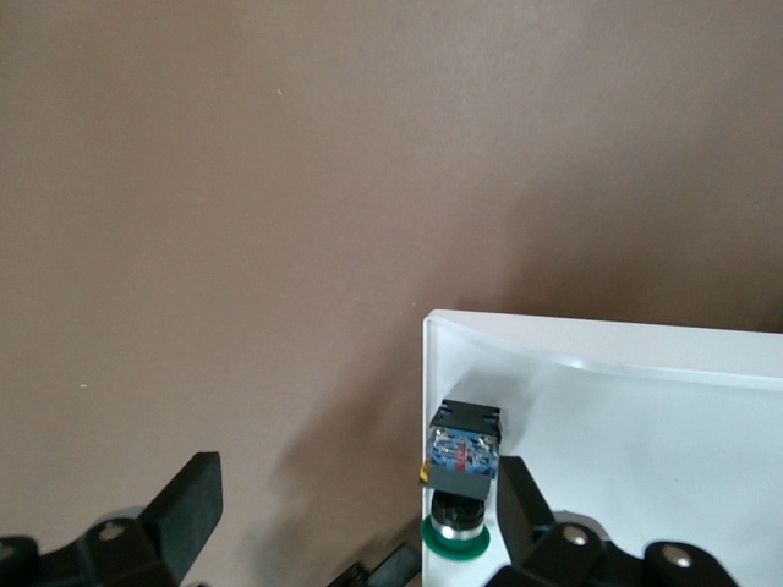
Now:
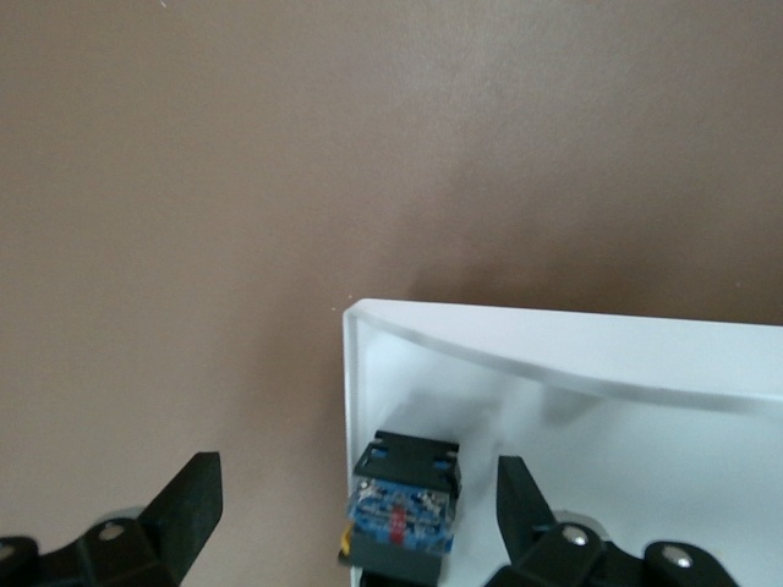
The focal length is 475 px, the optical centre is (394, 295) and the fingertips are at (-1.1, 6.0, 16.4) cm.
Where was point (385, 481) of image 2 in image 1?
[453, 429]
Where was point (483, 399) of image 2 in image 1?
[520, 376]
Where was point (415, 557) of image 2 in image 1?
[472, 479]
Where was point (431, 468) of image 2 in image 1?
[482, 422]
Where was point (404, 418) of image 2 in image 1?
[462, 390]
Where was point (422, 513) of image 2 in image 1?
[477, 450]
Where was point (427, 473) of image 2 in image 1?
[480, 425]
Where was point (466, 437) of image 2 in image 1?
[506, 403]
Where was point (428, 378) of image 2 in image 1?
[481, 363]
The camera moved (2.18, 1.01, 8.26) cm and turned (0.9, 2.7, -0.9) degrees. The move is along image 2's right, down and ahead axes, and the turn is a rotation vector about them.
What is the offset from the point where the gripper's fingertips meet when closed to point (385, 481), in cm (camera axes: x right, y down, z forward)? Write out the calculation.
In image 1: (453, 429)
Lens distortion: small
With the camera's turn undone = (453, 429) rotated by (-0.9, -2.7, 0.9) degrees = (428, 437)
Shift in y = 437 - 481 = -44 px
Pixels from centre = 437 - 295 = 142 px
Depth = (focal length × move down - pixels from centre × move ahead) / shift = (475 × 1.01 - 142 × 8.26) / (-44) = (479.75 - 1172.92) / (-44) = -693.17 / (-44) = 15.8 cm
Right of the camera = (x - centre x) × depth / focal length = (385 - 394) × 15.8 / 475 = -0.3 cm
Down from the camera = (y - centre y) × depth / focal length = (481 - 295) × 15.8 / 475 = 6.2 cm
From the fingertips = (right, down, depth) - fingertips = (-0.3, 6.2, 15.8) - (-1.1, 6.0, 16.4) = (0.8, 0.2, -0.6) cm
Would closing now pinch that exact spot? yes
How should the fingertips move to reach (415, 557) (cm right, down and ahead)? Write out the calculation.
In image 1: (472, 479)
Lens distortion: small
With the camera's turn undone = (472, 479) rotated by (-0.9, -2.7, 0.9) degrees = (447, 487)
Shift in y = 487 - 557 = -70 px
Pixels from centre = 487 - 295 = 192 px
Depth = (focal length × move down - pixels from centre × move ahead) / shift = (475 × 1.01 - 192 × 8.26) / (-70) = (479.75 - 1585.92) / (-70) = -1106.17 / (-70) = 15.8 cm
Right of the camera = (x - centre x) × depth / focal length = (415 - 394) × 15.8 / 475 = 0.7 cm
Down from the camera = (y - centre y) × depth / focal length = (557 - 295) × 15.8 / 475 = 8.7 cm
From the fingertips = (right, down, depth) - fingertips = (0.7, 8.7, 15.8) - (-1.1, 6.0, 16.4) = (1.8, 2.7, -0.6) cm
Would closing now pinch that exact spot? no
